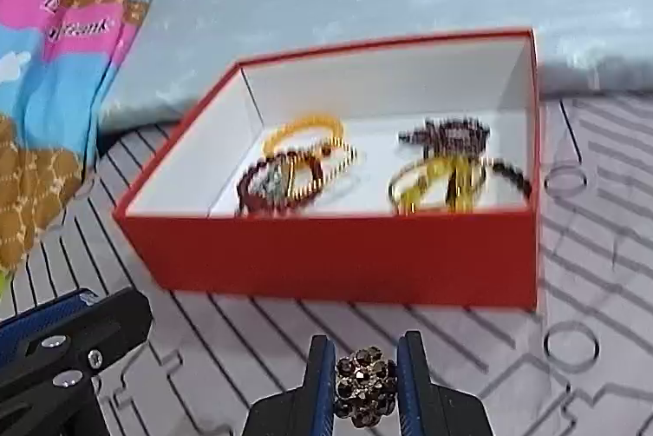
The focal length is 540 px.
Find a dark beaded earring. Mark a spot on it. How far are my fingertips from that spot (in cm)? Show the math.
Where the fingertips would meet: at (371, 369), depth ≈ 12.9 cm
Dark beaded earring: at (365, 386), depth ≈ 11.5 cm
Forward = object depth - fingertip depth = 11.5 - 12.9 = -1.4 cm
Right of the fingertips ≈ -0.2 cm
Down from the fingertips ≈ 0.0 cm
Total distance = sqrt(forward^2 + right^2 + down^2) = sqrt((-1.4)^2 + (-0.2)^2 + 0.0^2) = 1.4 cm
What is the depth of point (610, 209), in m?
0.283
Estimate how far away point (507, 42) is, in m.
0.341
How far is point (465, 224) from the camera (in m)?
0.219
